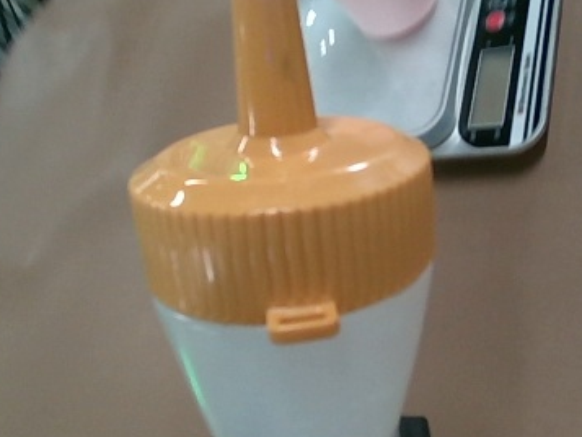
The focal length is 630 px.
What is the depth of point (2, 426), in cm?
48.5
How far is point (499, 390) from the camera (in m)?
0.31
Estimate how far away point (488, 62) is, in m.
0.38
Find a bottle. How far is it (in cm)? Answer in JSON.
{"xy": [286, 224], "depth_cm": 9.0}
